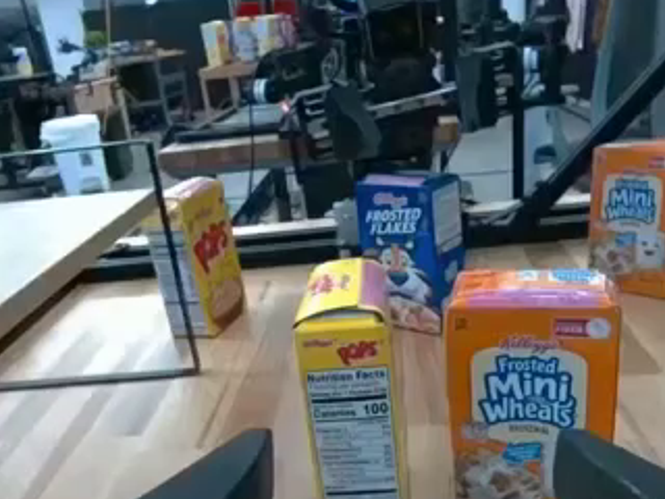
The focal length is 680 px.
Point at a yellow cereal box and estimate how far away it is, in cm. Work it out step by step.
Pixel: (341, 327)
Edges: (308, 409), (397, 397)
Size in the image = √((397 - 308)² + (409 - 397)²) = 90 px
Actual size ≈ 4.0 cm
Distance = focal length · actual size / size in the image = 680 · 4.0 / 90 = 30.2 cm
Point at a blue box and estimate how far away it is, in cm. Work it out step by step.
Pixel: (410, 227)
Edges: (405, 174), (419, 329)
Size in the image = √((419 - 405)² + (329 - 174)²) = 156 px
Actual size ≈ 12.7 cm
Distance = focal length · actual size / size in the image = 680 · 12.7 / 156 = 55.4 cm
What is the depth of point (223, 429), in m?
0.453
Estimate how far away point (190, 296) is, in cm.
57.2
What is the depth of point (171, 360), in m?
0.561
